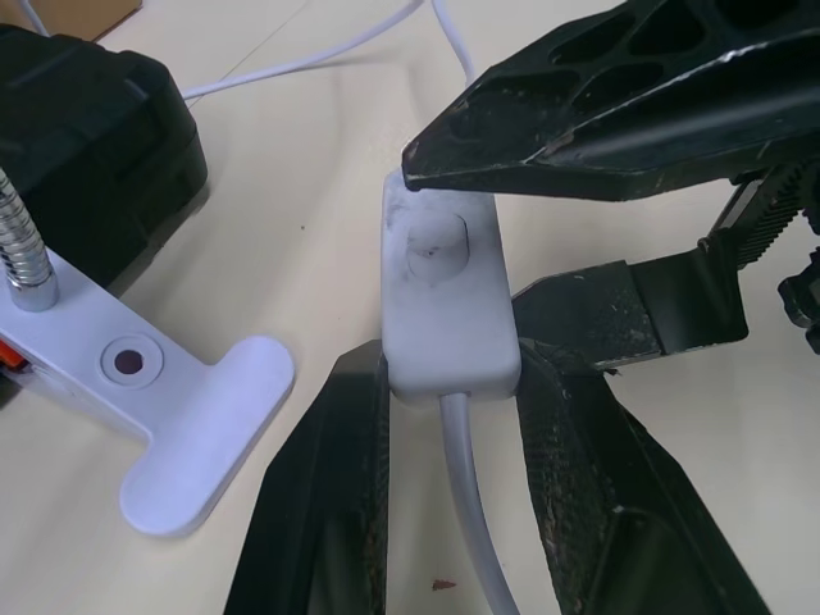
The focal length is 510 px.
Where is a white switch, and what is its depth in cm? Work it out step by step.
Location: (442, 301)
Edge pixels: (382, 285), (508, 285)
Apparent size = 508 - 382 = 126 px
Real size ~ 2.3 cm
Distance = focal length * real size / apparent size = 510 * 2.3 / 126 = 9.3 cm
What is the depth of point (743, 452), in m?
0.175
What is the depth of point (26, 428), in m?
0.190
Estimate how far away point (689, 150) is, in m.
0.064
